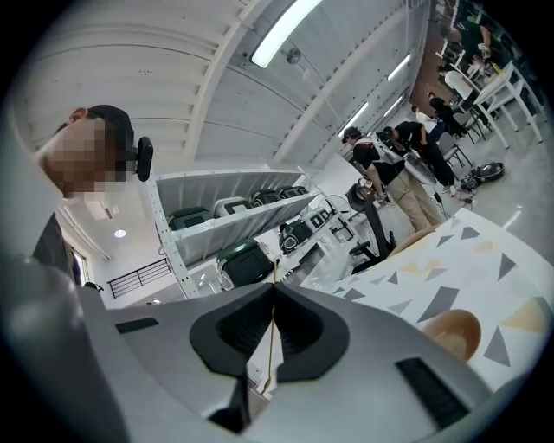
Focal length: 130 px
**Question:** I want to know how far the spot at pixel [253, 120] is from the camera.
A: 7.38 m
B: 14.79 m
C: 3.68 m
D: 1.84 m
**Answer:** D

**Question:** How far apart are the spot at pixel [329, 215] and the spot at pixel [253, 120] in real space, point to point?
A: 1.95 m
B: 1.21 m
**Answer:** A

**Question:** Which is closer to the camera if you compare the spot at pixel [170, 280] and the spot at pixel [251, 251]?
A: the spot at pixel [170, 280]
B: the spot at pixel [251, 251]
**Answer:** B

